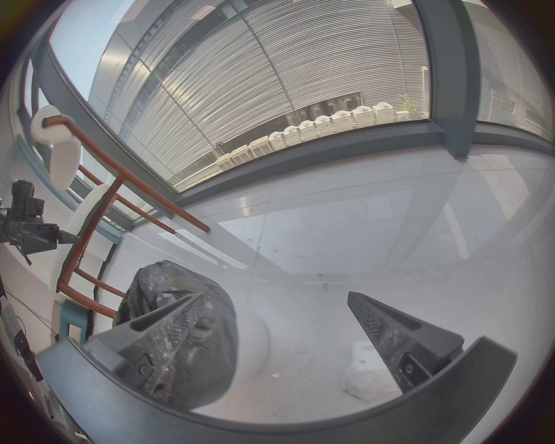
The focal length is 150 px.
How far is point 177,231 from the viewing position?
75.9cm

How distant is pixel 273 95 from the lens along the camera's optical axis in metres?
0.409

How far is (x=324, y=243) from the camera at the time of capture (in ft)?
1.153

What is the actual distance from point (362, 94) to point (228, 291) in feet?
2.405

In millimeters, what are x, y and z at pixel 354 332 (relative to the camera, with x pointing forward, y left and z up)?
(221, -145, -205)

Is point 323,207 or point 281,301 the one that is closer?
point 281,301

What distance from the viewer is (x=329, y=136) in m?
0.490

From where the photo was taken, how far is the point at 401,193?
315 mm

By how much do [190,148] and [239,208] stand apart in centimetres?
42.3

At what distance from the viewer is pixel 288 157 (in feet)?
1.748

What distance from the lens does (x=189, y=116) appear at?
1.626ft

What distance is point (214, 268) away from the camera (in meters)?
0.471

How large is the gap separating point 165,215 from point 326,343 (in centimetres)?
112.9

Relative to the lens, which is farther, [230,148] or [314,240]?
[230,148]

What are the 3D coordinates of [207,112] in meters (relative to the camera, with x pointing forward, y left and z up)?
(0.480, 0.272, 0.437)

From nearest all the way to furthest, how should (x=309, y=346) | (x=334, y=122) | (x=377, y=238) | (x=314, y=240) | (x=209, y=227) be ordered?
(x=309, y=346), (x=377, y=238), (x=314, y=240), (x=334, y=122), (x=209, y=227)

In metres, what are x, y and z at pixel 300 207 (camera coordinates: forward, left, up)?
(0.445, -0.072, 0.045)

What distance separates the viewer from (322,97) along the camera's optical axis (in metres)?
0.388

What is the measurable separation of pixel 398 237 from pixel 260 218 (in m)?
0.396

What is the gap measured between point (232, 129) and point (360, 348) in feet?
2.521

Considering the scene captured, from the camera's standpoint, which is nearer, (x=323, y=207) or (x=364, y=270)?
(x=364, y=270)

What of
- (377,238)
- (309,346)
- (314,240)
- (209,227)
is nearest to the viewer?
(309,346)

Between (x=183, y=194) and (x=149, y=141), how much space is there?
1.268 ft
